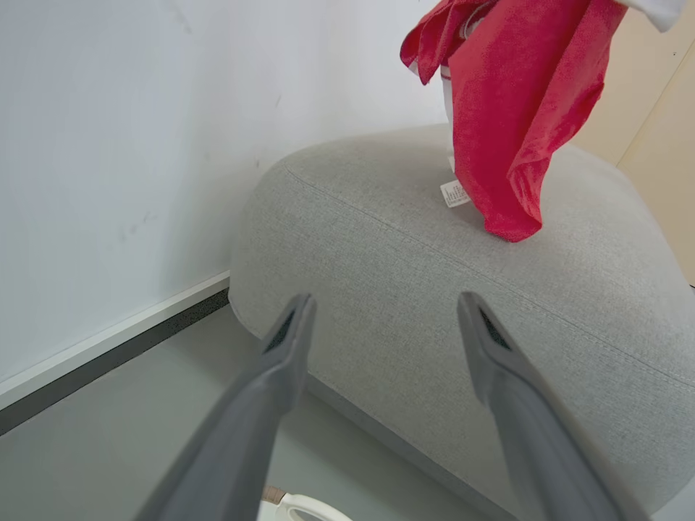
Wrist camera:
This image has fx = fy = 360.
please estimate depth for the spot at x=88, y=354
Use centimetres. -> 45.8 centimeters
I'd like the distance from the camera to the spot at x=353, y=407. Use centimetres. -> 43.2 centimeters
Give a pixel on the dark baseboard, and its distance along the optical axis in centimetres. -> x=63, y=387, 44.8 centimeters
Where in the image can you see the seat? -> x=421, y=289
